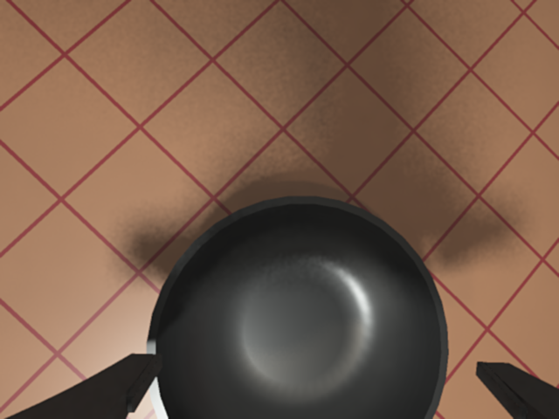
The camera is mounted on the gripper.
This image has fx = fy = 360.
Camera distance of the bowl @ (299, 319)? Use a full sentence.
Seen from the camera, the bowl @ (299, 319) lies at a depth of 15.1cm.
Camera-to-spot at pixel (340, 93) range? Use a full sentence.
The spot at pixel (340, 93) has a depth from the camera of 16.6cm.
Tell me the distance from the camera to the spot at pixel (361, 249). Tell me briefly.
The spot at pixel (361, 249) is at a depth of 14.7cm.
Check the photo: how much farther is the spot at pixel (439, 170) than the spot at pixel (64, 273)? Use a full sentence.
The front-to-back separation from the spot at pixel (64, 273) back to the spot at pixel (439, 170) is 2.3cm.
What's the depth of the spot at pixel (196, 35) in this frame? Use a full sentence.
From the lens, the spot at pixel (196, 35) is about 16.0cm away.
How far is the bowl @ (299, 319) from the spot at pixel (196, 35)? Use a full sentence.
The segment joining the bowl @ (299, 319) and the spot at pixel (196, 35) has a length of 13.3cm.
